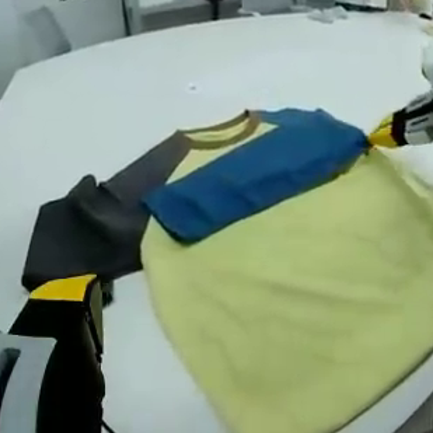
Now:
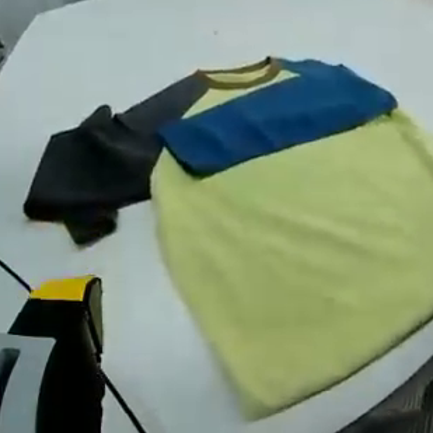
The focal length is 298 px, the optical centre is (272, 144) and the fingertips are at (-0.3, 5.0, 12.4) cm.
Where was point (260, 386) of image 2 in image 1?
out of view
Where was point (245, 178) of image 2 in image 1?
[233, 242]
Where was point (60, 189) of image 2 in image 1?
[55, 263]
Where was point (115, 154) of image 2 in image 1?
[104, 226]
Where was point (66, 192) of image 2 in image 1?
[61, 266]
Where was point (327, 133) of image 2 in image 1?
[308, 187]
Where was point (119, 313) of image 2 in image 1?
[122, 378]
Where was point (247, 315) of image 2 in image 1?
[246, 377]
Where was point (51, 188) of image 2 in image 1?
[45, 262]
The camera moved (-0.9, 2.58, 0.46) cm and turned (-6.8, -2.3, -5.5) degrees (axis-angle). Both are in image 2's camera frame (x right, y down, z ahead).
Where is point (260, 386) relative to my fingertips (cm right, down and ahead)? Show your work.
Same point in image 1: out of view, so can't triangulate
Depth by eye ~ 14.9 cm
Right of the camera ~ -0.8 cm
Down from the camera ~ 16.1 cm
From the fingertips = (right, down, depth) - fingertips = (-0.8, 16.1, 14.9) - (-0.3, 5.0, 12.4) = (-0.5, 11.1, 2.5) cm
Between the fingers? no
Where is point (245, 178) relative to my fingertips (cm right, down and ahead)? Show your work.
Same point in image 1: (233, 242)
Lens distortion: too large to triangulate
Depth by eye ~ 28.6 cm
Right of the camera = (x - centre x) * depth / focal length = (245 - 272) * 28.6 / 298 = -2.6 cm
Down from the camera = (y - centre y) * depth / focal length = (178 - 144) * 28.6 / 298 = 3.3 cm
From the fingertips = (right, down, depth) - fingertips = (-2.6, 3.3, 28.6) - (-0.3, 5.0, 12.4) = (-2.3, -1.7, 16.2) cm
Between the fingers? no
